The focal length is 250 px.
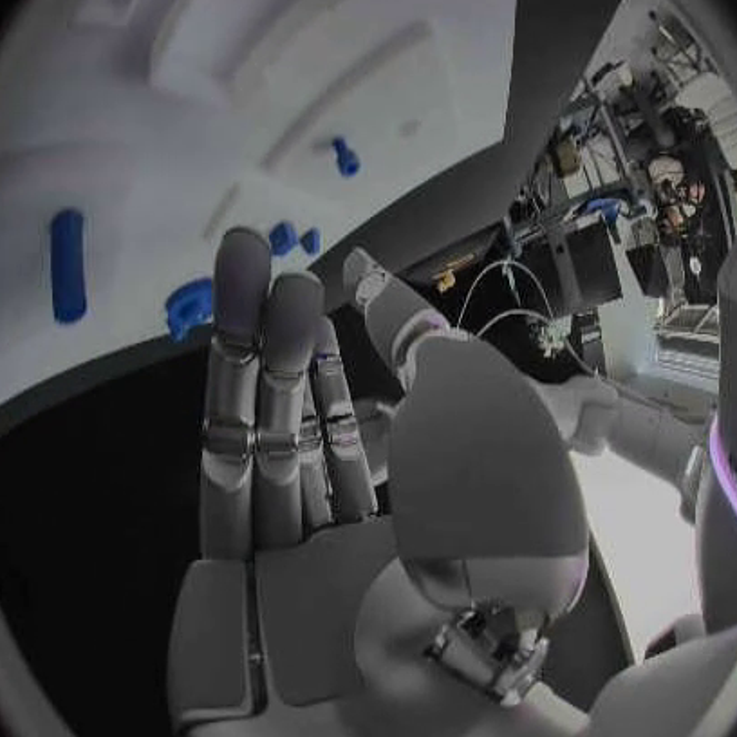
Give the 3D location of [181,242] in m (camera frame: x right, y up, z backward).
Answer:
(-0.134, 0.073, -0.136)

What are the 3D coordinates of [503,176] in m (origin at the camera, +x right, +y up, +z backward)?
(0.187, 0.220, -0.271)

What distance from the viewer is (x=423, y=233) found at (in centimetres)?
41.9

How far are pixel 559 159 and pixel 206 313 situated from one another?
1.32 metres

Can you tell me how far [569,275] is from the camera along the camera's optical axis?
0.81m

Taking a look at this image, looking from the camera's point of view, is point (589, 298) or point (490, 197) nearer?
point (490, 197)

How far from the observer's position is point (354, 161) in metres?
0.12

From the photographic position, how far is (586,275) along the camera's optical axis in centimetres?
76.4

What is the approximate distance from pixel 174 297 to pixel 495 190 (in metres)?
0.44

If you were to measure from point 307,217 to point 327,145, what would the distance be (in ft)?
0.26

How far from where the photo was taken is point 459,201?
320 millimetres

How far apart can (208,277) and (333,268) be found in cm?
21.8

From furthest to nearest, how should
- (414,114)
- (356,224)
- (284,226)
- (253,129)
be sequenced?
(356,224), (284,226), (414,114), (253,129)

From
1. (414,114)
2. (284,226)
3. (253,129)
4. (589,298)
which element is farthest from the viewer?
(589,298)

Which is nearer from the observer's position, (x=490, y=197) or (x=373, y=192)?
(x=373, y=192)

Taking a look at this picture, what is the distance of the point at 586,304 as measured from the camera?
802mm

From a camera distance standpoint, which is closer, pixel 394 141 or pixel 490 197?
pixel 394 141

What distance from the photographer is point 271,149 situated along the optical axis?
112 millimetres

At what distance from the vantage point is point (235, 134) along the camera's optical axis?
90mm

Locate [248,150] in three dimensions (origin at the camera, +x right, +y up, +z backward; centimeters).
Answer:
(-6.6, 9.6, -10.4)

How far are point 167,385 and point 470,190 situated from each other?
0.73 metres

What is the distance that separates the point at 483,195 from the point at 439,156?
0.20m

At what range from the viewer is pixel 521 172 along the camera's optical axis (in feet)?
0.89
